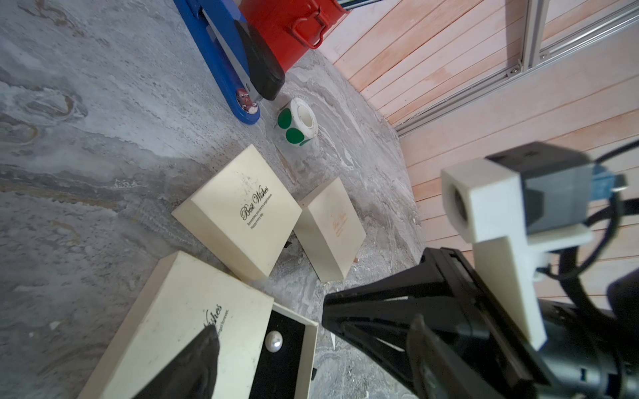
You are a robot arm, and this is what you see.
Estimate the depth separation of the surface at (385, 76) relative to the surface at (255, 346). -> 462 millimeters
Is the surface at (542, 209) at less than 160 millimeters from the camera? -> yes
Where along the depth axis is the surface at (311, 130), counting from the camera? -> 300 millimeters
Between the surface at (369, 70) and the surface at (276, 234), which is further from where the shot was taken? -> the surface at (369, 70)
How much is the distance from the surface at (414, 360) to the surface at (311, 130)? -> 263 millimeters
